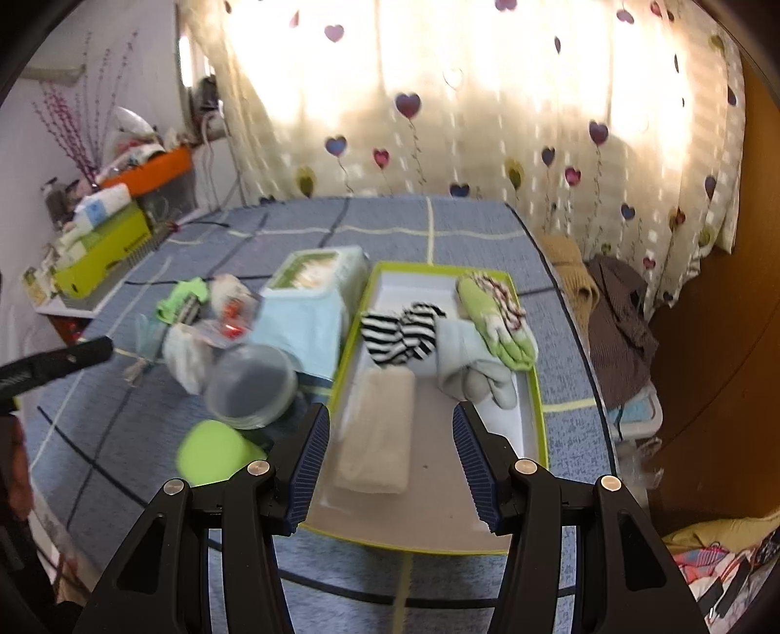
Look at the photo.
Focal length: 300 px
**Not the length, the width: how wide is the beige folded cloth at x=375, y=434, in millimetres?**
approximately 52 mm

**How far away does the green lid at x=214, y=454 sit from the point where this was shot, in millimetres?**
approximately 154 mm

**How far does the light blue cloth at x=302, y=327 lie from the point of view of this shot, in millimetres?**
approximately 238 mm

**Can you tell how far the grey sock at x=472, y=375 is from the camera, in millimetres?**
approximately 224 mm

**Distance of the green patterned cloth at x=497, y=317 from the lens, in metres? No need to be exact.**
approximately 0.21 m

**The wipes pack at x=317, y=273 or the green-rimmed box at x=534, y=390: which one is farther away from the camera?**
the wipes pack

